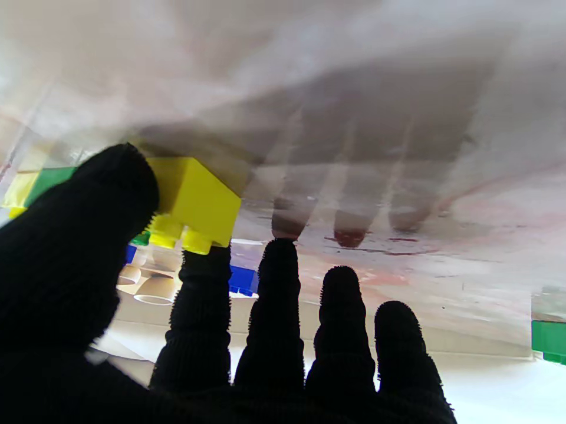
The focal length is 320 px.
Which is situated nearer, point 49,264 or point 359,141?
point 49,264

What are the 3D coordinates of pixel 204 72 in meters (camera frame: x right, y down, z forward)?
(-0.015, -0.027, 0.062)

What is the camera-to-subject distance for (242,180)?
0.354 ft

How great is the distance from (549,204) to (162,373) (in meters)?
0.120

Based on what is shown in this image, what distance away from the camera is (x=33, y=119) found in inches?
3.76

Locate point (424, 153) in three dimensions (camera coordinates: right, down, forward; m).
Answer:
(0.031, -0.013, 0.074)

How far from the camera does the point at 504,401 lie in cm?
37.9

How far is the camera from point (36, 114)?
9.2cm

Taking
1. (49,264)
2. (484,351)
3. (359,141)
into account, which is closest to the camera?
(49,264)

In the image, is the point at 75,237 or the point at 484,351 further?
the point at 484,351

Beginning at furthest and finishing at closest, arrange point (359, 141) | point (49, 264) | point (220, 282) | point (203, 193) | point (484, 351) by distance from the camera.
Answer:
point (484, 351)
point (220, 282)
point (203, 193)
point (359, 141)
point (49, 264)

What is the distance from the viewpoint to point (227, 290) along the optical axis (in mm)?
133

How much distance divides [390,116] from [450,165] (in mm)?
22

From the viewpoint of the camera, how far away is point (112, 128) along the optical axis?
90mm

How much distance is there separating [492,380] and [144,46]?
19.06 inches

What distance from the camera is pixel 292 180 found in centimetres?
10.0

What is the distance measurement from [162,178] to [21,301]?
0.054 metres

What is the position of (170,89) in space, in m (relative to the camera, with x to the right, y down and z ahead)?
(-0.025, -0.027, 0.069)

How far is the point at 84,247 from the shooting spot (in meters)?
0.058

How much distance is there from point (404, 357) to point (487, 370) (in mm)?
360

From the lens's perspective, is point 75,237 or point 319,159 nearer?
point 75,237

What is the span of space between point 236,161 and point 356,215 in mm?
48

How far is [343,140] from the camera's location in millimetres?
75
